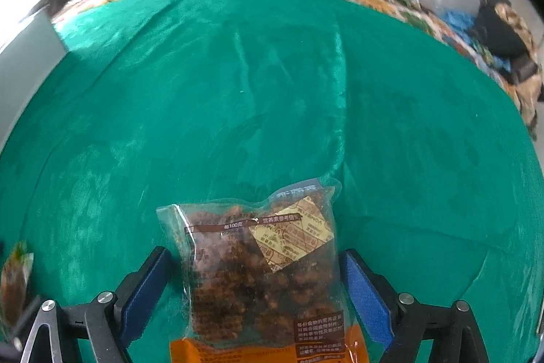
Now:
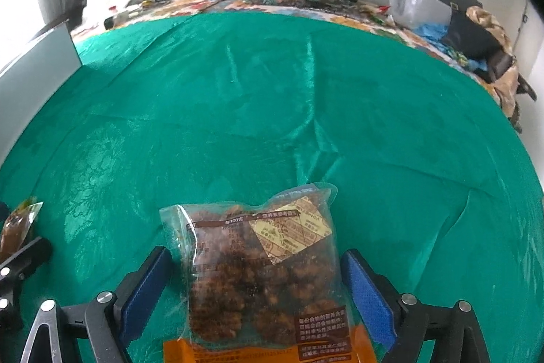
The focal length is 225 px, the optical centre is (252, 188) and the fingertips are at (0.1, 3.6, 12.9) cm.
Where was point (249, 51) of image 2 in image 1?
[263, 41]
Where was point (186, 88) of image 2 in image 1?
[184, 99]
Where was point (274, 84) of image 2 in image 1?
[294, 100]
